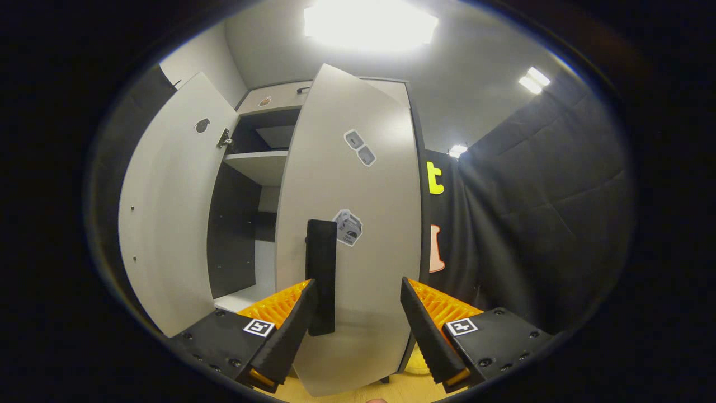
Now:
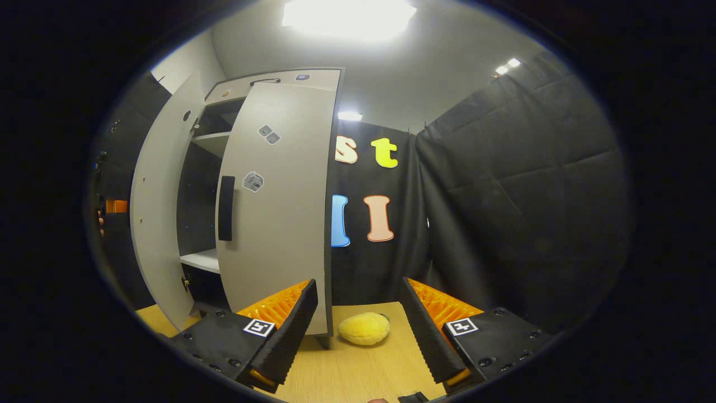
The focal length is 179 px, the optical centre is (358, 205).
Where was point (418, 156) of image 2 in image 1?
[463, 180]
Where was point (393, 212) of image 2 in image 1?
[442, 241]
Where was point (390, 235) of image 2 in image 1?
[442, 265]
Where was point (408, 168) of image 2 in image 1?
[454, 194]
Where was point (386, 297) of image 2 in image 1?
hidden
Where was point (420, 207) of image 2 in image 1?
[469, 235]
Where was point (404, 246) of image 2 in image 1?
[453, 276]
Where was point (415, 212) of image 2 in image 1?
[464, 240]
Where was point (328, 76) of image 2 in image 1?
[393, 90]
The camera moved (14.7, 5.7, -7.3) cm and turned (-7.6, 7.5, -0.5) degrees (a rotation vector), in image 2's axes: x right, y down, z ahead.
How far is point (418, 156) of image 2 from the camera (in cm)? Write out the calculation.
Same point in image 1: (463, 180)
Lens distortion: too large to triangulate
Depth ~ 119.2 cm
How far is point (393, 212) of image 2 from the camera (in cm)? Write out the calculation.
Same point in image 1: (442, 241)
Lens distortion: too large to triangulate
Depth ~ 106.0 cm
